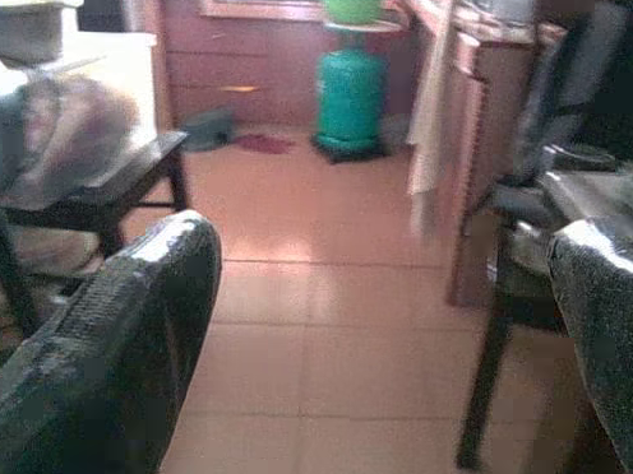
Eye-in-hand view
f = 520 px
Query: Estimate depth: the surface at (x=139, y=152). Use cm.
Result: 113.9 cm
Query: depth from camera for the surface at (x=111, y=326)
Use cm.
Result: 6.5 cm
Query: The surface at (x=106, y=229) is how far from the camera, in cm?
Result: 96.3 cm
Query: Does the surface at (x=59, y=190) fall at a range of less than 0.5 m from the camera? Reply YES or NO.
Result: NO
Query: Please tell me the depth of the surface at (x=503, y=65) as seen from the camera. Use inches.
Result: 41.0 in
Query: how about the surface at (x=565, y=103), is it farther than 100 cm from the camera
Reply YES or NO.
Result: NO
